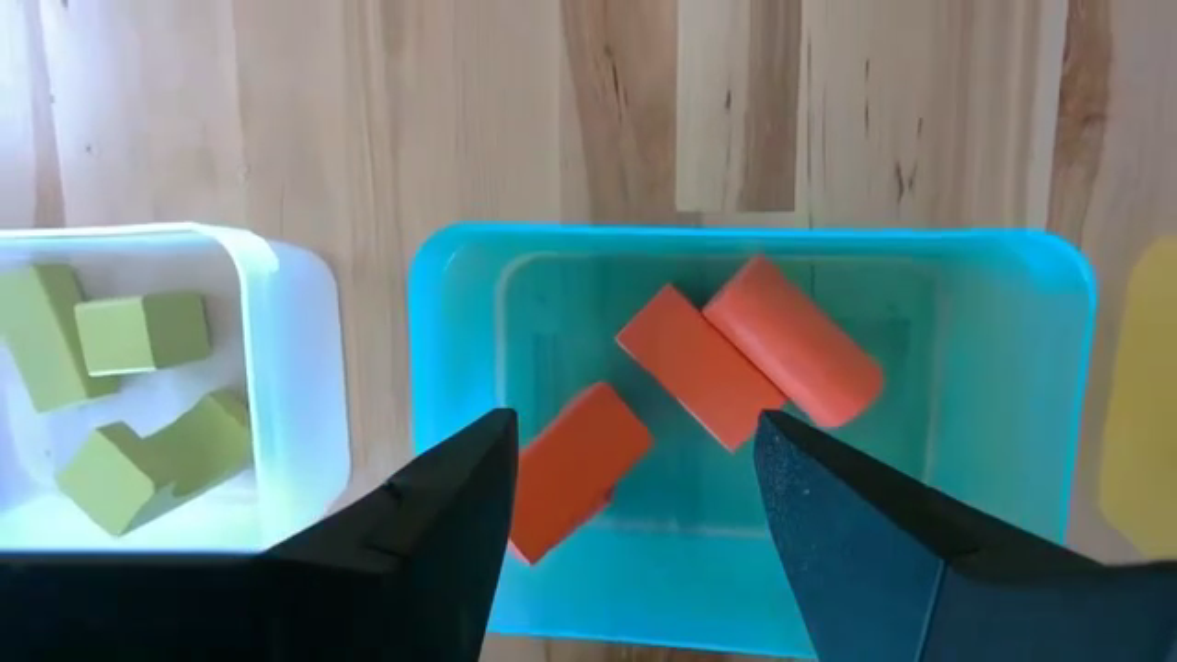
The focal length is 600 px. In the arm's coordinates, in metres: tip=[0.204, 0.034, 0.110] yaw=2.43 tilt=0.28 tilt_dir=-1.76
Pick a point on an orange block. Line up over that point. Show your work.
Orange block: pixel (672, 341)
Going straight down, the gripper lands at: (663, 360)
Error right in the image ≈ 0.002 m
Error up in the image ≈ 0.007 m
Image right, in the arm's axes = (cos(yaw), sin(yaw)) = (cos(2.43), sin(2.43)) = (-0.757, 0.653)
Image up, in the arm's axes = (-sin(yaw), cos(yaw)) = (-0.653, -0.757)
Move = error right × image right + error up × image up = 0.002 × (-0.757, 0.653) + 0.007 × (-0.653, -0.757) = (-0.006, -0.004) m
Goal = tip + move = (0.204, 0.034) + (-0.006, -0.004) = (0.198, 0.030) m
Length of the move = √((-0.006)² + (-0.004)²) = 0.007 m
Lined up to begin with (within 0.02 m)? 0.007 < 0.02, so yes
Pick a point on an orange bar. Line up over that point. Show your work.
Orange bar: pixel (594, 442)
Going straight down, the gripper lands at: (663, 360)
Error right in the image ≈ -0.023 m
Error up in the image ≈ -0.028 m
Image right, in the arm's axes = (cos(yaw), sin(yaw)) = (cos(2.43), sin(2.43)) = (-0.757, 0.653)
Image up, in the arm's axes = (-sin(yaw), cos(yaw)) = (-0.653, -0.757)
Move = error right × image right + error up × image up = -0.023 × (-0.757, 0.653) + (-0.028) × (-0.653, -0.757) = (0.036, 0.006) m
Goal = tip + move = (0.204, 0.034) + (0.036, 0.006) = (0.240, 0.040) m
Length of the move = √(0.036² + 0.006²) = 0.036 m
Lined up to begin with (within 0.02 m)? 0.036 ≥ 0.02, so no
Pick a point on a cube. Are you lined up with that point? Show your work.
Cube: pixel (144, 331)
Going straight down, the gripper lands at: (663, 360)
Error right in the image ≈ -0.200 m
Error up in the image ≈ 0.008 m
Image right, in the arm's axes = (cos(yaw), sin(yaw)) = (cos(2.43), sin(2.43)) = (-0.757, 0.653)
Image up, in the arm's axes = (-sin(yaw), cos(yaw)) = (-0.653, -0.757)
Move = error right × image right + error up × image up = -0.200 × (-0.757, 0.653) + 0.008 × (-0.653, -0.757) = (0.146, -0.137) m
Goal = tip + move = (0.204, 0.034) + (0.146, -0.137) = (0.350, -0.103) m
Length of the move = √(0.146² + (-0.137)²) = 0.200 m
Lined up (within 0.02 m)? 0.200 ≥ 0.02, so no
